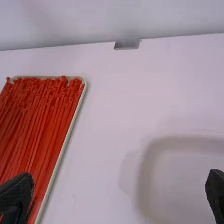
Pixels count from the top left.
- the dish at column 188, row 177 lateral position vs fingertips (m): right by 0.11
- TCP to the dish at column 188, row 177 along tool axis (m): 0.14
